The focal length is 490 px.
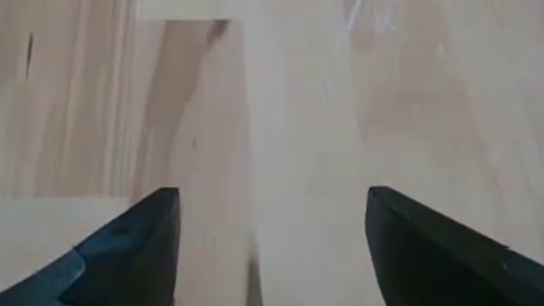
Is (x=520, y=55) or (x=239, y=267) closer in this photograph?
(x=239, y=267)

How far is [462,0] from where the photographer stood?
22.1cm

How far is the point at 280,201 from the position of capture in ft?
0.576

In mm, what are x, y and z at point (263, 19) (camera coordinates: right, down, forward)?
(-4, -55, 202)

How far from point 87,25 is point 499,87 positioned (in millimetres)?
167

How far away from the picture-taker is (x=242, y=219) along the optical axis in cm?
17.1

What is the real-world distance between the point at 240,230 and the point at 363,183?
48mm

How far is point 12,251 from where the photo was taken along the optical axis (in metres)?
0.156

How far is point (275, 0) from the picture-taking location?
0.677 ft

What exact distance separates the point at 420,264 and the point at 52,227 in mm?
123

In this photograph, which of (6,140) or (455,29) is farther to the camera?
(455,29)

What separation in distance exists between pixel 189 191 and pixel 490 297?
0.390 ft

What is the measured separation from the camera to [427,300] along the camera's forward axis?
0.278 ft

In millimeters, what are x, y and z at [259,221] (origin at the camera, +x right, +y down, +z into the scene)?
(-5, 23, 172)

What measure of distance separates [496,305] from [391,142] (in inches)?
4.97

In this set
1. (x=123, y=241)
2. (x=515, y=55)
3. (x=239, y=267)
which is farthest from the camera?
(x=515, y=55)

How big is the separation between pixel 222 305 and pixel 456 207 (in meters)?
0.091

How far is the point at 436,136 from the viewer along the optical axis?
194mm

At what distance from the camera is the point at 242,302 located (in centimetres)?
16.2

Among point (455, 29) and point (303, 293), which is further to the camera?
point (455, 29)

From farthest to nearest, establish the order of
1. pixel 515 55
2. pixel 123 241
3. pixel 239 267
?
pixel 515 55, pixel 239 267, pixel 123 241

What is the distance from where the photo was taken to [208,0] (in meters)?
0.202

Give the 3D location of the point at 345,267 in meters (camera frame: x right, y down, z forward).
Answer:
(0.024, 0.038, 0.171)
